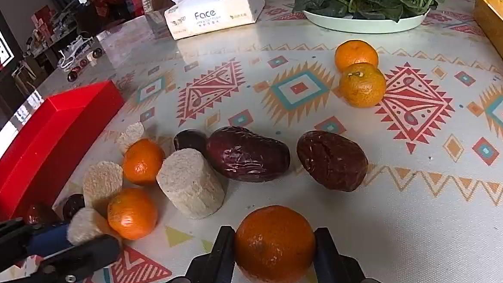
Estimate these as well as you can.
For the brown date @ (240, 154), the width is 0.03 m.
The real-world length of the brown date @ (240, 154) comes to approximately 0.05 m.
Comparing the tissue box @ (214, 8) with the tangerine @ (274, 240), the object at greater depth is the tissue box.
